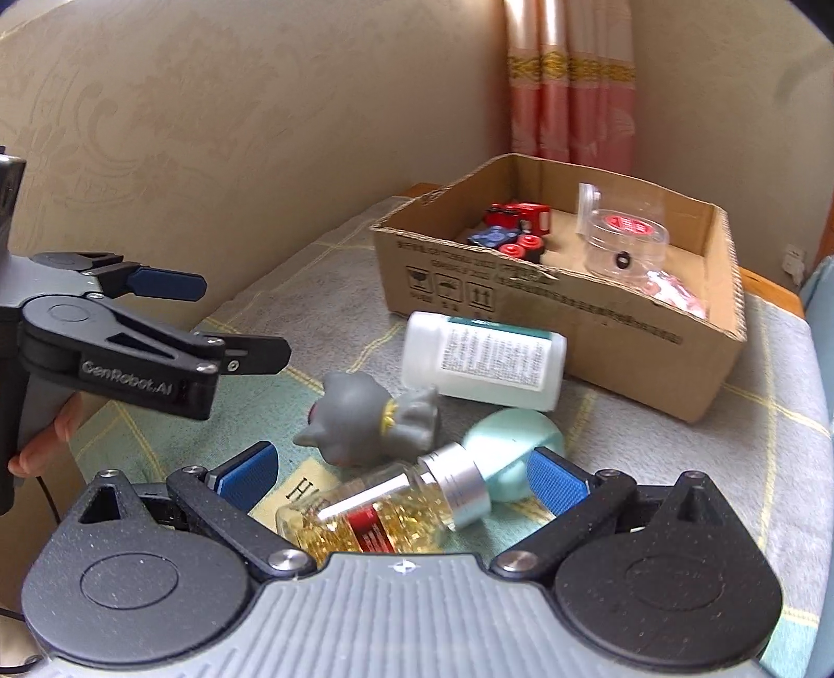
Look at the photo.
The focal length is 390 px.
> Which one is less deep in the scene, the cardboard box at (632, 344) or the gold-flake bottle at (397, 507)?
The gold-flake bottle.
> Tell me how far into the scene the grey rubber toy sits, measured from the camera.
About 0.194 m.
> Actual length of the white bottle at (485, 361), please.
About 0.082 m.
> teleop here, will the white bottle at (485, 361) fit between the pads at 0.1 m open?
Yes.
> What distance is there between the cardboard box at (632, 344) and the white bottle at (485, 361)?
About 0.090 m.
